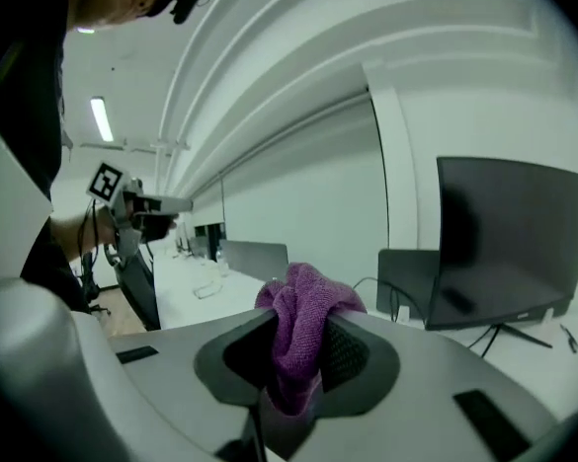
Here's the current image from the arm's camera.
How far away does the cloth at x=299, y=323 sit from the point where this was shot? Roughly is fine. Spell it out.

eight centimetres

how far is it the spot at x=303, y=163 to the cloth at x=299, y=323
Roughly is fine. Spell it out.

ninety-nine centimetres

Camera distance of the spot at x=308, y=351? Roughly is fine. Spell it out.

seven centimetres

